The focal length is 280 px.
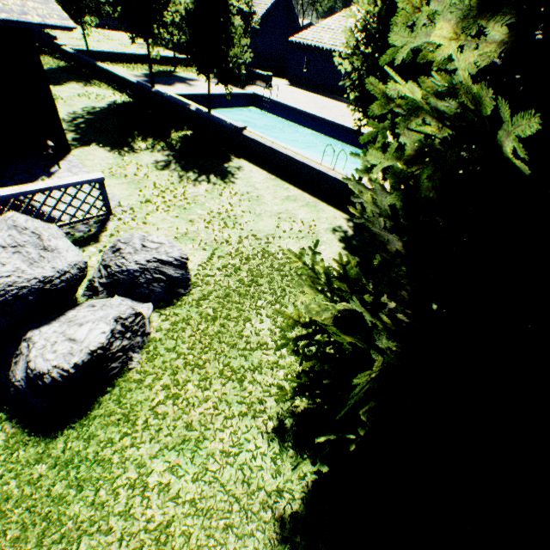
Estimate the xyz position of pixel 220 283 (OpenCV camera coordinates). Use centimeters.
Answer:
(-117, 17, 588)

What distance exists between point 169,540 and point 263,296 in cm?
385

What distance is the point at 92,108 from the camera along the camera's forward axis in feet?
43.9

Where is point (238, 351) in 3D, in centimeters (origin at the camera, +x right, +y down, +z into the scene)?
(-63, 132, 476)

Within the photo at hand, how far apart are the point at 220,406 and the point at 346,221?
6746 millimetres

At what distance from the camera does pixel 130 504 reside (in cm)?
306

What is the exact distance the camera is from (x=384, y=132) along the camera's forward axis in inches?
122

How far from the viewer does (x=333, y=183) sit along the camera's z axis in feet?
31.3

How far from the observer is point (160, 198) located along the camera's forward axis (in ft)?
26.6

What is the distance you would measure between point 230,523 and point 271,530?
47 centimetres

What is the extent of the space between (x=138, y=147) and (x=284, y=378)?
1053cm

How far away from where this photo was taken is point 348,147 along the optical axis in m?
19.0

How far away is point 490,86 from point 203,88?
76.4 ft

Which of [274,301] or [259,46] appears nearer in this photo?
[274,301]

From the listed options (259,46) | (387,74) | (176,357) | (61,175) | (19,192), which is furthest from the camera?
(259,46)

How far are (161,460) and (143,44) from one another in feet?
161

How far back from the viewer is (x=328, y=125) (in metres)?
19.4

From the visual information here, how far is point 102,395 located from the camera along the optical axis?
154 inches

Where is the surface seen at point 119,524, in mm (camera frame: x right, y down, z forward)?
(-1686, 2699, 2973)

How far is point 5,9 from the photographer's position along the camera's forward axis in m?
6.19

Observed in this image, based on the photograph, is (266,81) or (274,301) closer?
(274,301)

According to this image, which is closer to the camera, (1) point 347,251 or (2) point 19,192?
(2) point 19,192

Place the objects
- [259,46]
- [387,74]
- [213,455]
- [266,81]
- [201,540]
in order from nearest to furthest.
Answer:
1. [201,540]
2. [213,455]
3. [387,74]
4. [266,81]
5. [259,46]
